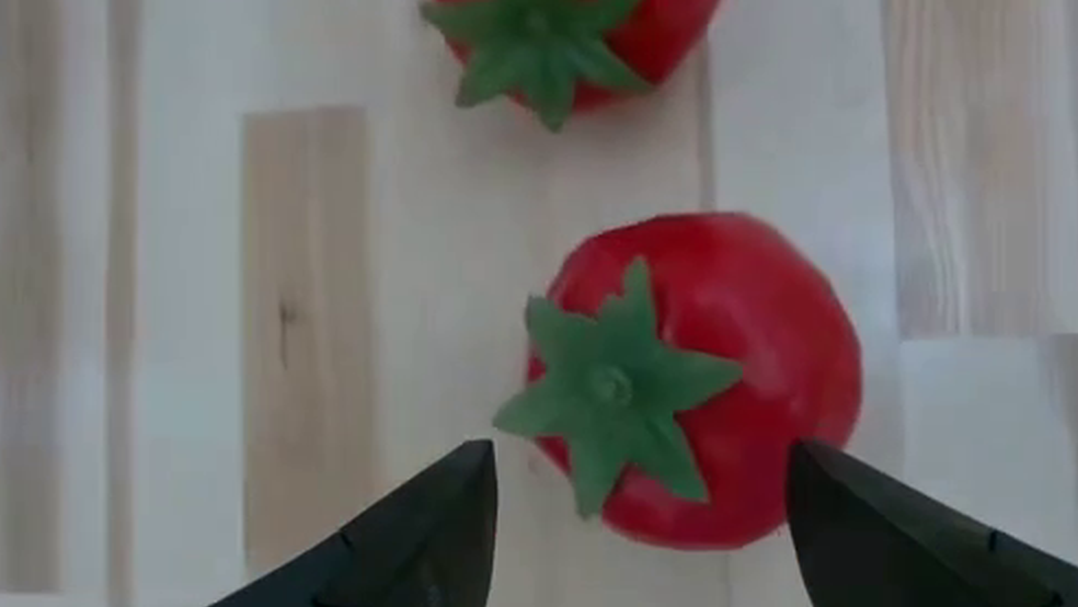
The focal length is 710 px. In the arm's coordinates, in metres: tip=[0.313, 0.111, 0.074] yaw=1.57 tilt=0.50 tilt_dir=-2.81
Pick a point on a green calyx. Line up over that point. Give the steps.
Green calyx: at (614, 391)
Where the gripper would land: (655, 469)
Error right in the picture ≈ -0.007 m
Error up in the picture ≈ 0.014 m
Picture right, in the arm's axes = (cos(yaw), sin(yaw)) = (cos(1.57), sin(1.57)) = (0.001, 1.000)
Picture up, in the arm's axes = (-sin(yaw), cos(yaw)) = (-1.000, 0.001)
Move = error right * picture right + error up * picture up = -0.007 * (0.001, 1.000) + 0.014 * (-1.000, 0.001) = (-0.014, -0.007) m
Goal = tip + move = (0.313, 0.111) + (-0.014, -0.007) = (0.299, 0.104) m
Distance to move = sqrt((-0.014)^2 + (-0.007)^2) = 0.016 m
Lined up before the move (within 0.02 m)? 0.016 < 0.02, so yes
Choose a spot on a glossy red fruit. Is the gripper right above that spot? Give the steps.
Glossy red fruit: at (750, 314)
Where the gripper would land: (655, 469)
Error right in the picture ≈ 0.017 m
Error up in the picture ≈ 0.027 m
Picture right, in the arm's axes = (cos(yaw), sin(yaw)) = (cos(1.57), sin(1.57)) = (0.001, 1.000)
Picture up, in the arm's axes = (-sin(yaw), cos(yaw)) = (-1.000, 0.001)
Move = error right * picture right + error up * picture up = 0.017 * (0.001, 1.000) + 0.027 * (-1.000, 0.001) = (-0.027, 0.017) m
Goal = tip + move = (0.313, 0.111) + (-0.027, 0.017) = (0.286, 0.128) m
Distance to move = sqrt((-0.027)^2 + 0.017^2) = 0.032 m
Lined up (within 0.02 m)? 0.032 >= 0.02, so no
